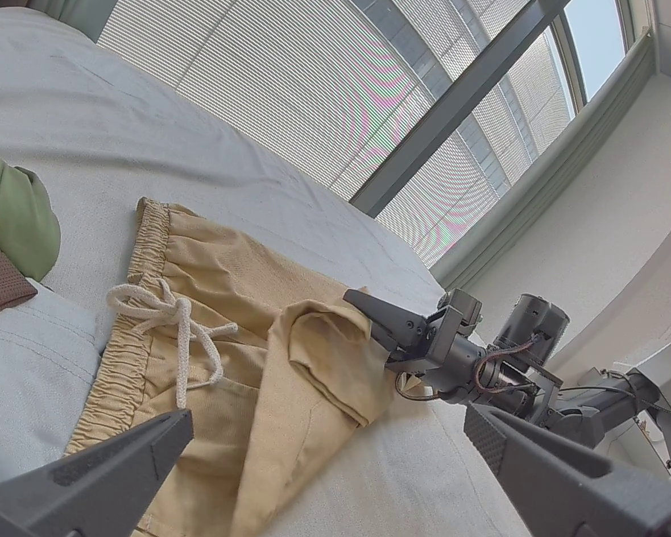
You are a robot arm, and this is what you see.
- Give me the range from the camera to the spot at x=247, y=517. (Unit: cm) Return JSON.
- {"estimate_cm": 11.7}
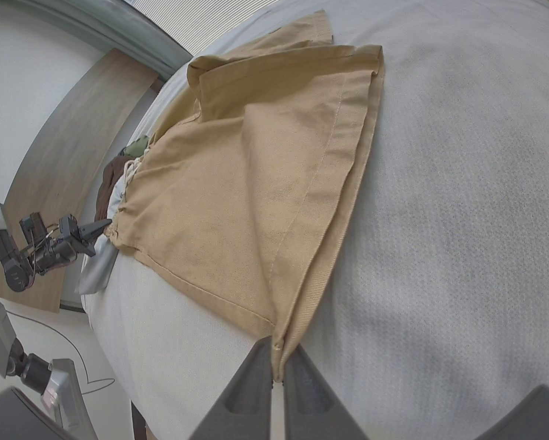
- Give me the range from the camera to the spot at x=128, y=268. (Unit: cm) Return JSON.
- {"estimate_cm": 27.2}
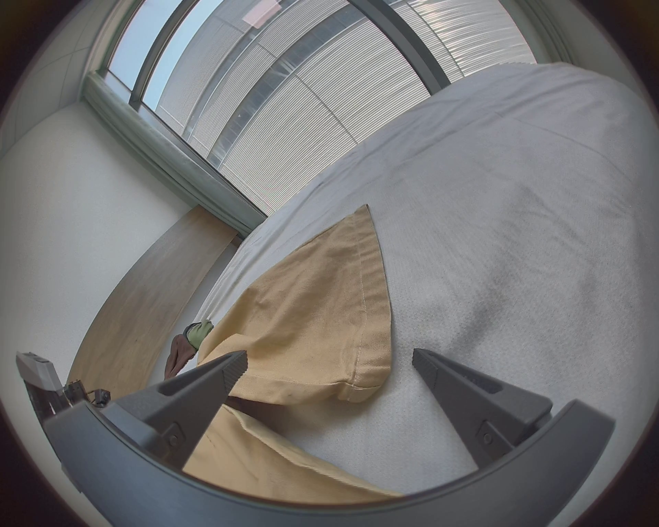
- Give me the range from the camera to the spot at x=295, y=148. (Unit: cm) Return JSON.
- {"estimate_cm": 101.5}
